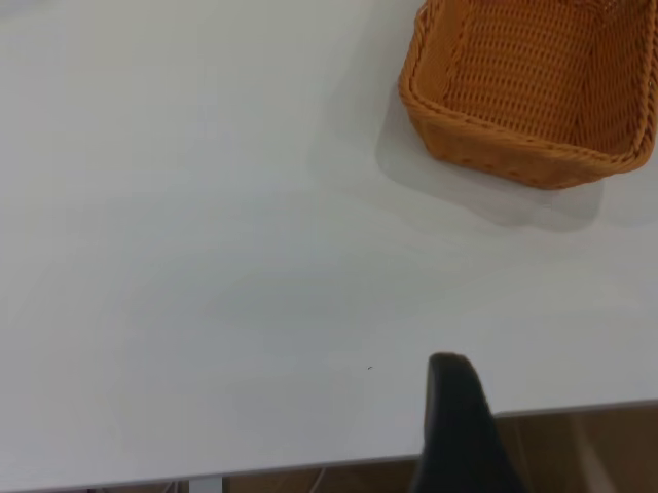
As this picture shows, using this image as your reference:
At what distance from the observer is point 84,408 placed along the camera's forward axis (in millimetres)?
452

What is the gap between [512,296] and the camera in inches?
19.87

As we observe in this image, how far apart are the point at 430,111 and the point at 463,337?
0.174m

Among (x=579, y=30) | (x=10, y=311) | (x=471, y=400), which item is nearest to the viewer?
(x=471, y=400)

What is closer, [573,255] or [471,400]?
[471,400]

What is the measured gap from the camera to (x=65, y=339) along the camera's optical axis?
47.4 centimetres

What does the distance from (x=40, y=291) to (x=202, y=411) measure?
16.0 centimetres

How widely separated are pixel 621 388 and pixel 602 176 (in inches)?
6.28

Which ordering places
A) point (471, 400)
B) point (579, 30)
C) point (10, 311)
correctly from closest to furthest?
point (471, 400)
point (10, 311)
point (579, 30)

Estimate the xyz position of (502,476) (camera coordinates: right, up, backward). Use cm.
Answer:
(2.2, -2.9, -8.4)

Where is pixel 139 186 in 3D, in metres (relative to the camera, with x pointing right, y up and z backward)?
(-0.167, 0.058, -0.536)

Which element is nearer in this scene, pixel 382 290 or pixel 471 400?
pixel 471 400

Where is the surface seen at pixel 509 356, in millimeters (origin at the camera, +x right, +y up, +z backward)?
(132, -79, -482)

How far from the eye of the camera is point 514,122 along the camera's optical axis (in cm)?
57.3

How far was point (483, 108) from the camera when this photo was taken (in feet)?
1.904

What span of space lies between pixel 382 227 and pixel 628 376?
0.219 meters

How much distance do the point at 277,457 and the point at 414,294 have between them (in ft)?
0.535

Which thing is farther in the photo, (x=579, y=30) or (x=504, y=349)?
(x=579, y=30)

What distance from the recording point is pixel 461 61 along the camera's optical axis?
23.86 inches

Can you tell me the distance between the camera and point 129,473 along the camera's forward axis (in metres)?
0.434

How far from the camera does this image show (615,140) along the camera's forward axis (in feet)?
1.656

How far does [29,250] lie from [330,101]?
28.8 cm

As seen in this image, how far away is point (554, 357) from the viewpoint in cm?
48.3
